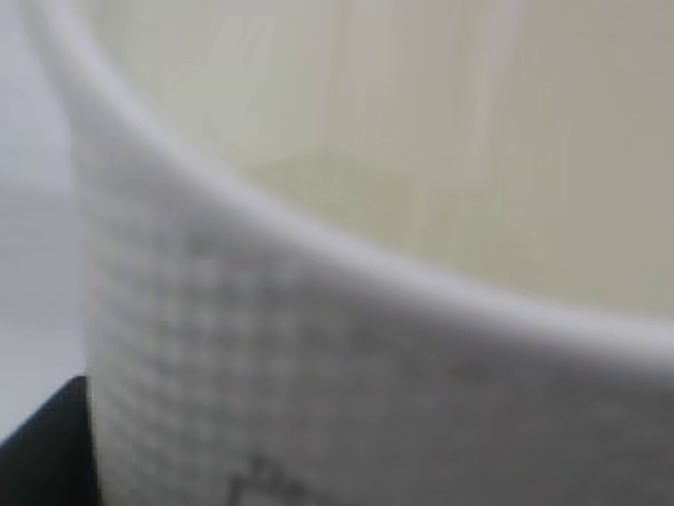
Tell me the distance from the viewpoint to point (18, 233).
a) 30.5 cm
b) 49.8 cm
a
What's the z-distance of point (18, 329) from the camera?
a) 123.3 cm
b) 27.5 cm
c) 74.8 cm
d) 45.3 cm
b
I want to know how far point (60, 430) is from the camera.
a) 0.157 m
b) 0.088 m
b
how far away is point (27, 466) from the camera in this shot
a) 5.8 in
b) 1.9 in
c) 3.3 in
c
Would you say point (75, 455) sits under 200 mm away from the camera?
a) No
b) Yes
b
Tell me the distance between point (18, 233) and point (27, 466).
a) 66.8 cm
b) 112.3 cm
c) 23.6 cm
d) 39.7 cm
c
